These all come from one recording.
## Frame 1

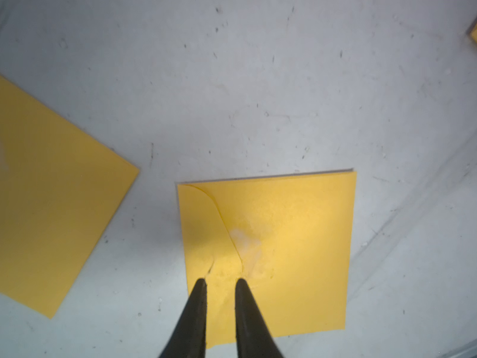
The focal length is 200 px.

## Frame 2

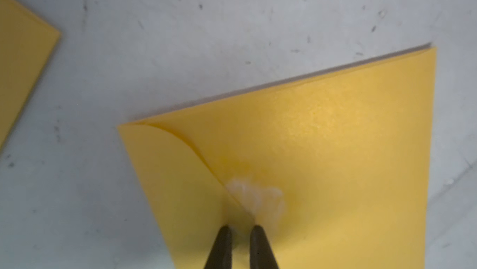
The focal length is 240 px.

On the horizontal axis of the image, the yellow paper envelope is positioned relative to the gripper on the right.
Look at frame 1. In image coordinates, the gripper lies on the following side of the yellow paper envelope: right.
